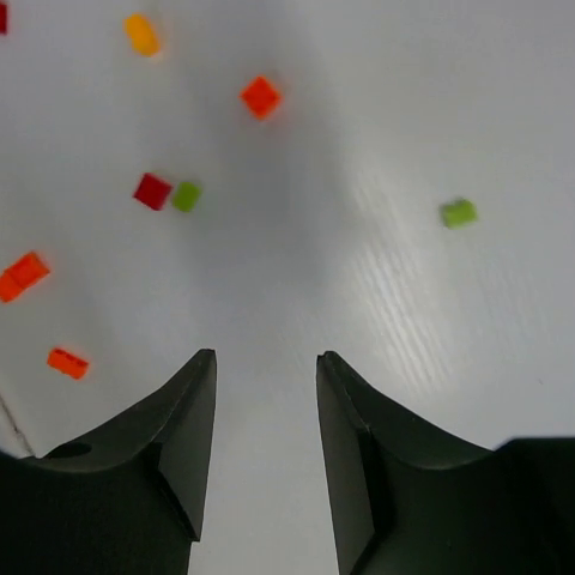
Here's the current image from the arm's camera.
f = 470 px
### Hey, is the yellow-orange lego at <139, 29> within 50 centimeters of your fingertips right now?
yes

### would 30 centimeters of forward travel leave the gripper short of the small orange brick at <261, 98>
no

